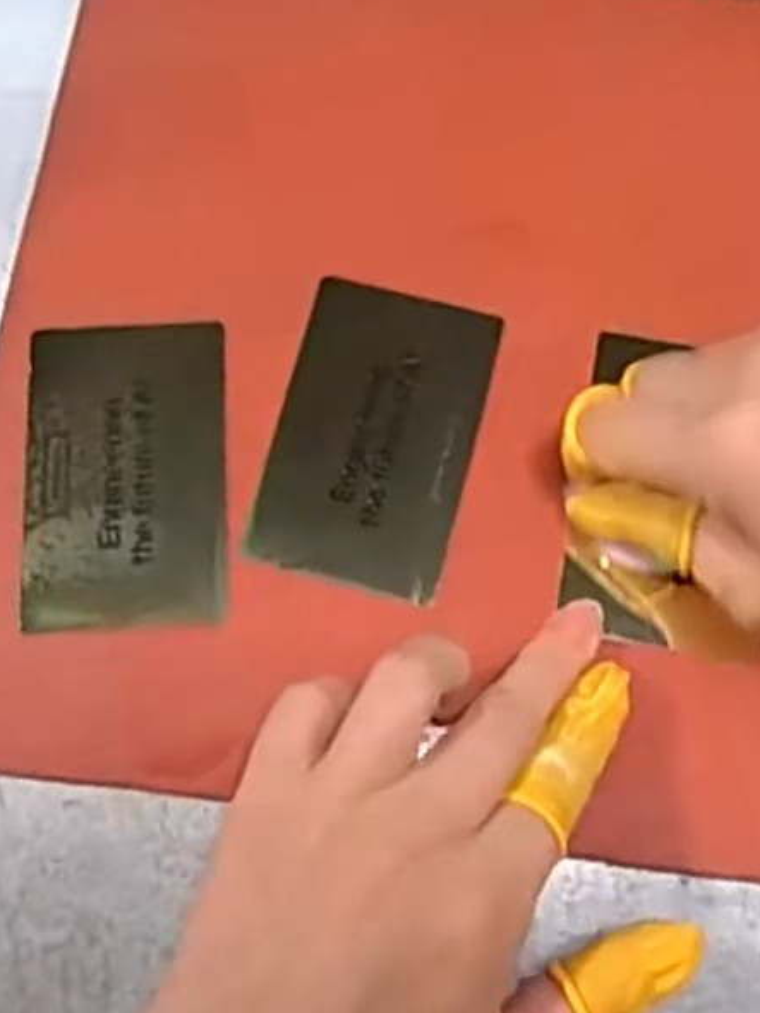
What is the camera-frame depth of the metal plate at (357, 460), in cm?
32.4
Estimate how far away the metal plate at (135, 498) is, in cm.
32.1
